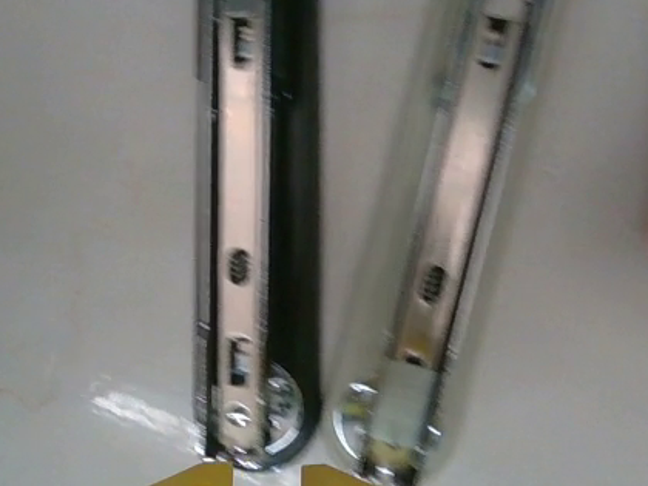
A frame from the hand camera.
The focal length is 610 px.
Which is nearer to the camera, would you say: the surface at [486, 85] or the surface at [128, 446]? surface at [486, 85]
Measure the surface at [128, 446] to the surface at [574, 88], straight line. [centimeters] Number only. 16.4
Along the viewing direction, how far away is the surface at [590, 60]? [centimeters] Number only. 16.4
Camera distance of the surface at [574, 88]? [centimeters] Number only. 16.5
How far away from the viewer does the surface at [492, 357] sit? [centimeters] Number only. 16.8
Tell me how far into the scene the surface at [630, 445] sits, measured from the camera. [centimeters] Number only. 16.4
